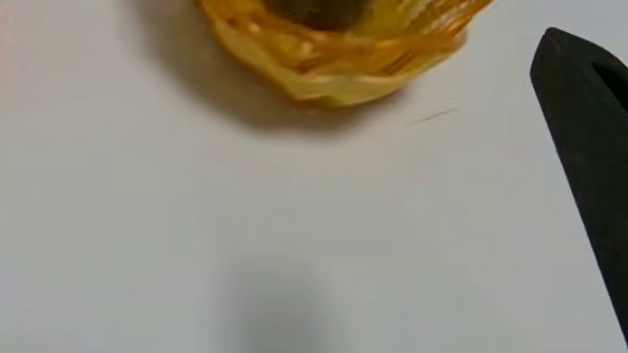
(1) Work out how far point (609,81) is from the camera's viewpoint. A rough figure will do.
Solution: Approximately 0.11 meters
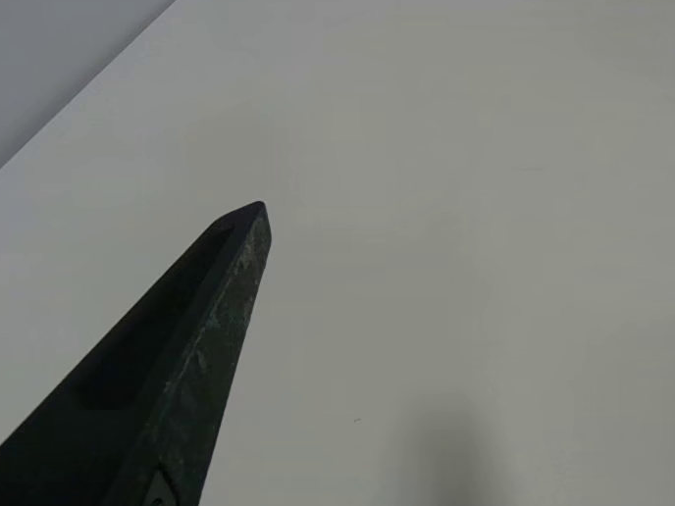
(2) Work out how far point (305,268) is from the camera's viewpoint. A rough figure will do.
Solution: Approximately 0.31 meters
